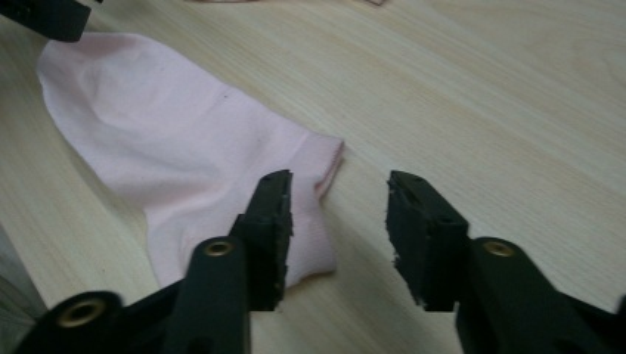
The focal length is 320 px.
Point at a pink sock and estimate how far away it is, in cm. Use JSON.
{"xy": [179, 142], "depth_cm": 15.5}
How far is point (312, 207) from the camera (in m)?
0.13
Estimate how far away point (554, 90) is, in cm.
15.1
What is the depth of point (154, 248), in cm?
13.3
